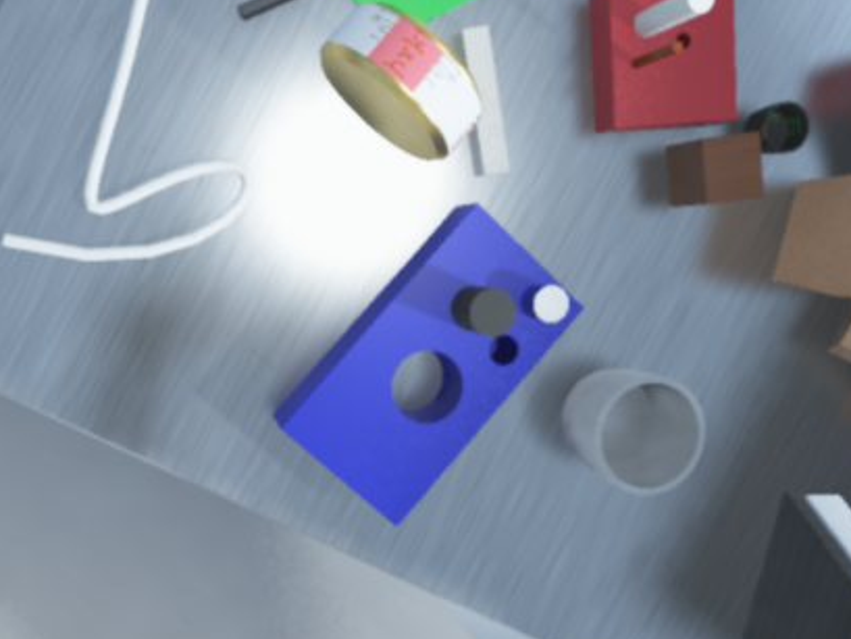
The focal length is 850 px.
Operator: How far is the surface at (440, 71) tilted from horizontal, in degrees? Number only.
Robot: 10
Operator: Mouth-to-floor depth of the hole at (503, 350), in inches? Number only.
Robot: 1.3
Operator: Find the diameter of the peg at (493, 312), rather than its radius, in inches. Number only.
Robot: 1.0
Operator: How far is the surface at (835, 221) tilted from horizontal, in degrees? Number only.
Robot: 90
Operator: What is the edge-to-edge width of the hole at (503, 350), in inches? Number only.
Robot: 0.7
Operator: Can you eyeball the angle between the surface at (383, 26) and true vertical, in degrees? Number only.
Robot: 51
